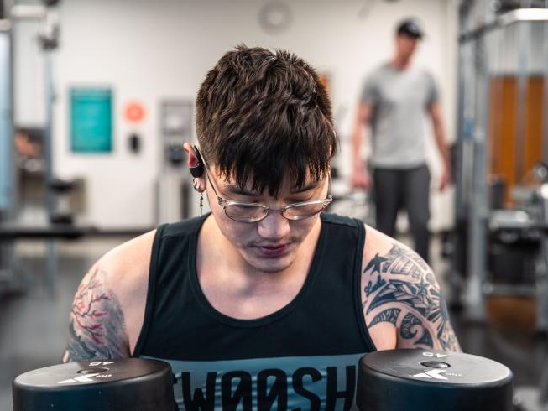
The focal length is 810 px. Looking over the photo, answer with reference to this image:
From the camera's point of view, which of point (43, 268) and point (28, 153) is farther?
point (28, 153)

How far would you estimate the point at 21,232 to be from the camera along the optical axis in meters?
3.91

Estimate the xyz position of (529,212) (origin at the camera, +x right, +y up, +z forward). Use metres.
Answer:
(1.02, -0.03, 3.22)

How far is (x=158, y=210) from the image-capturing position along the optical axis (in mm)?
8553

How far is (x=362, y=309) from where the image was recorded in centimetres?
106

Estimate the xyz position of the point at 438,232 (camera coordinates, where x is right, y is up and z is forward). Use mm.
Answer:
(1793, -297, 8775)

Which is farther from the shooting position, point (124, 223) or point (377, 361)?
point (124, 223)

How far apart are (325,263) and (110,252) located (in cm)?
31

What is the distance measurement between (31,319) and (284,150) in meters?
3.71

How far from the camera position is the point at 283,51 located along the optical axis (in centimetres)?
100

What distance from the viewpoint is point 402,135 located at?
3924 millimetres

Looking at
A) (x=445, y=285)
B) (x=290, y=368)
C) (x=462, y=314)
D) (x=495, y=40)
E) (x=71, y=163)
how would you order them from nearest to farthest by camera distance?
1. (x=290, y=368)
2. (x=462, y=314)
3. (x=445, y=285)
4. (x=495, y=40)
5. (x=71, y=163)

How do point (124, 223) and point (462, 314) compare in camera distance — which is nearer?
point (462, 314)

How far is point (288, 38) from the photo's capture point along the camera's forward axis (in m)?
8.70

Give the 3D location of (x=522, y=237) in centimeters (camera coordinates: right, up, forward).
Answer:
(90, -12, 291)

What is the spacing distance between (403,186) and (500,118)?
470 cm

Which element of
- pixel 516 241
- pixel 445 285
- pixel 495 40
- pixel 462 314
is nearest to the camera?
pixel 516 241

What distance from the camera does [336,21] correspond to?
8.67 metres

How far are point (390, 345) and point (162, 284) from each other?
0.31m

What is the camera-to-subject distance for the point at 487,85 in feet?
13.8

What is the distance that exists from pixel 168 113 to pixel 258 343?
7.85 metres

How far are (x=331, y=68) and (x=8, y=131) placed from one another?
178 inches

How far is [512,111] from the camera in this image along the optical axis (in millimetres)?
8432
